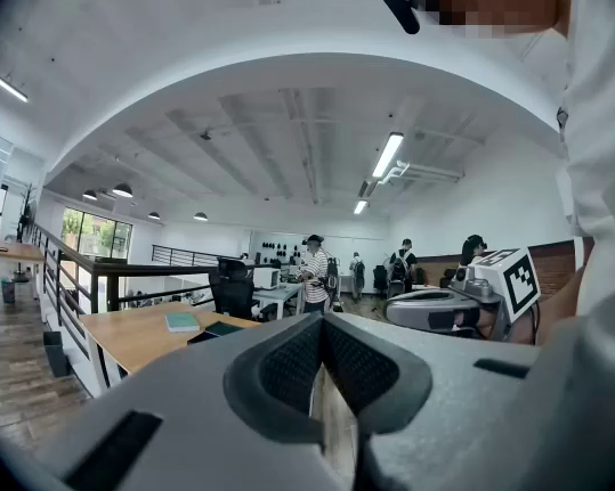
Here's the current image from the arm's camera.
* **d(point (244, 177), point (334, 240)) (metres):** 3.8
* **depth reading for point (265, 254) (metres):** 6.2
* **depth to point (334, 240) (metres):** 6.1
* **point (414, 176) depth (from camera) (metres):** 2.7
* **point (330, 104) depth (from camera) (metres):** 2.1
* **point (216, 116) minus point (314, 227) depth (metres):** -3.6
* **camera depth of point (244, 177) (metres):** 5.3
